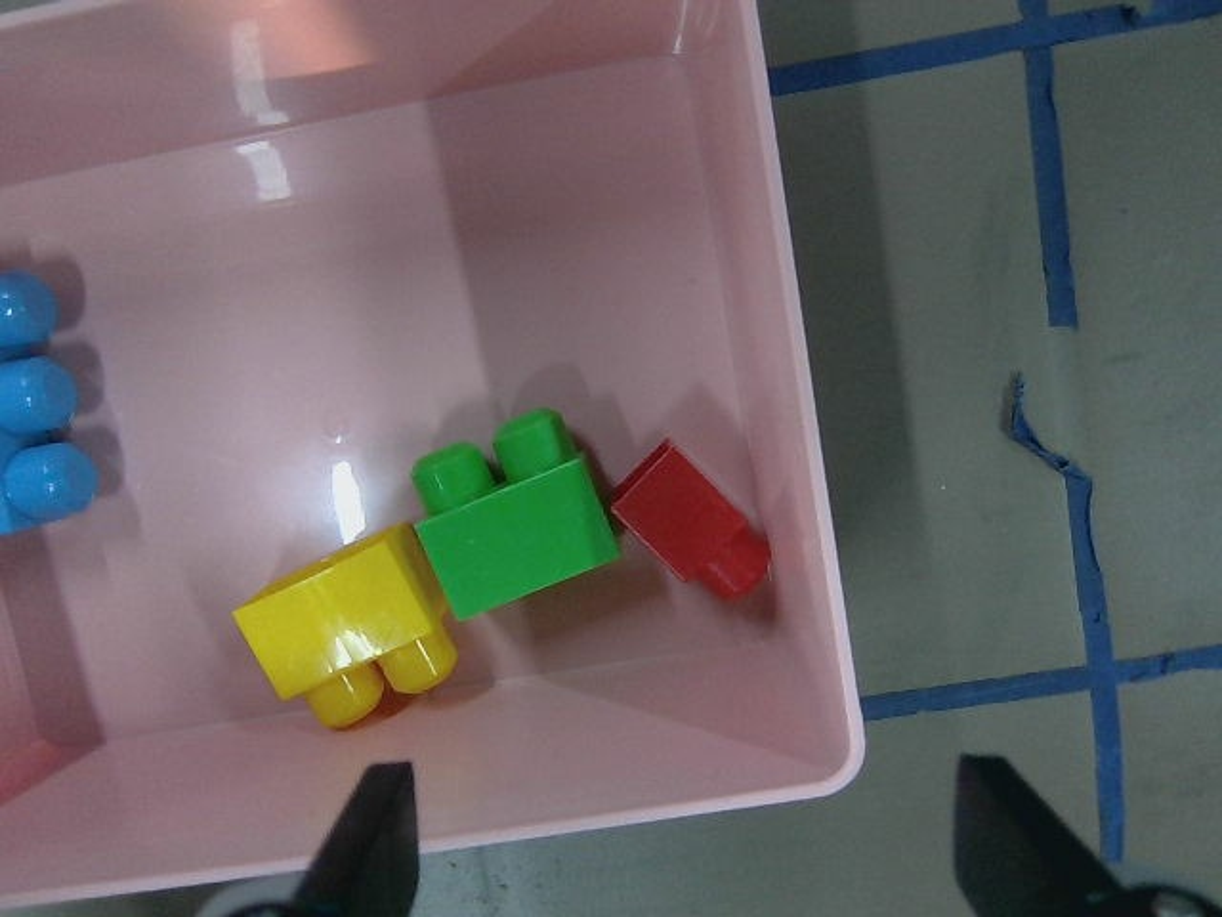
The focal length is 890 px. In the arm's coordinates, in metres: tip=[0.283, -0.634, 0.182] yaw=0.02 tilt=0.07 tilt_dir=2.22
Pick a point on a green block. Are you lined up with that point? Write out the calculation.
Green block: pixel (503, 539)
Going straight down, the gripper lands at: (668, 582)
Error right in the picture ≈ -0.058 m
Error up in the picture ≈ 0.022 m
Picture right, in the arm's axes = (cos(yaw), sin(yaw)) = (cos(0.02), sin(0.02)) = (1.000, 0.020)
Picture up, in the arm's axes = (-sin(yaw), cos(yaw)) = (-0.020, 1.000)
Move = error right · picture right + error up · picture up = -0.058 · (1.000, 0.020) + 0.022 · (-0.020, 1.000) = (-0.058, 0.021) m
Goal = tip + move = (0.283, -0.634) + (-0.058, 0.021) = (0.225, -0.613) m
Distance to move = √((-0.058)² + 0.021²) = 0.062 m
Lined up (within 0.02 m)? 0.062 ≥ 0.02, so no
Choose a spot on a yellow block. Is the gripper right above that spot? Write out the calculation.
Yellow block: pixel (367, 606)
Going straight down, the gripper lands at: (668, 582)
Error right in the picture ≈ -0.107 m
Error up in the picture ≈ -0.001 m
Picture right, in the arm's axes = (cos(yaw), sin(yaw)) = (cos(0.02), sin(0.02)) = (1.000, 0.020)
Picture up, in the arm's axes = (-sin(yaw), cos(yaw)) = (-0.020, 1.000)
Move = error right · picture right + error up · picture up = -0.107 · (1.000, 0.020) + (-0.001) · (-0.020, 1.000) = (-0.107, -0.003) m
Goal = tip + move = (0.283, -0.634) + (-0.107, -0.003) = (0.176, -0.637) m
Distance to move = √((-0.107)² + (-0.003)²) = 0.107 m
Lined up (within 0.02 m)? 0.107 ≥ 0.02, so no
